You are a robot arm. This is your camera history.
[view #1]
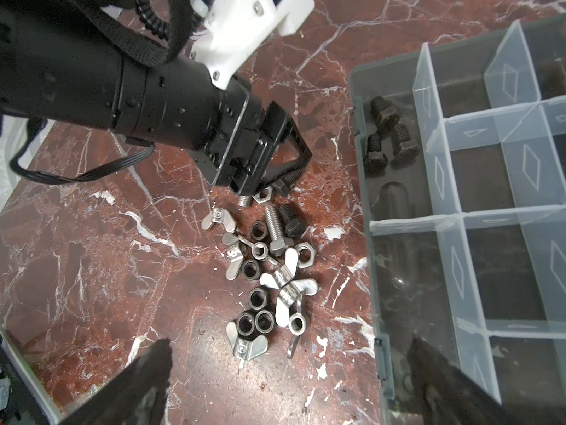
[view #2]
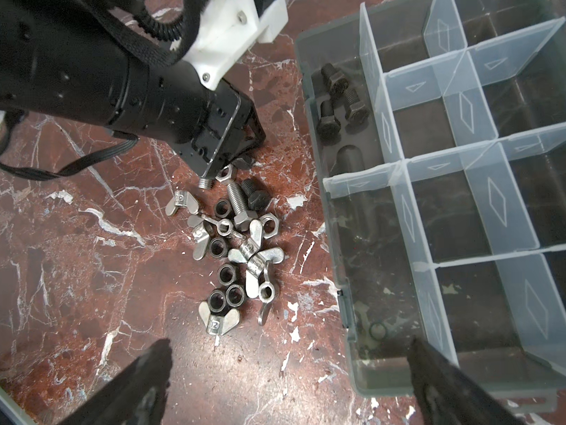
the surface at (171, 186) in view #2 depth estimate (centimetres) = 30.2
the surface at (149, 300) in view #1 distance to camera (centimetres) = 30.0
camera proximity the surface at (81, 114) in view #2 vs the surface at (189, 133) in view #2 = surface at (81, 114) in view #2
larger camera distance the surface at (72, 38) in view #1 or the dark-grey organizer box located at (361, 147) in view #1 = dark-grey organizer box located at (361, 147) in view #1
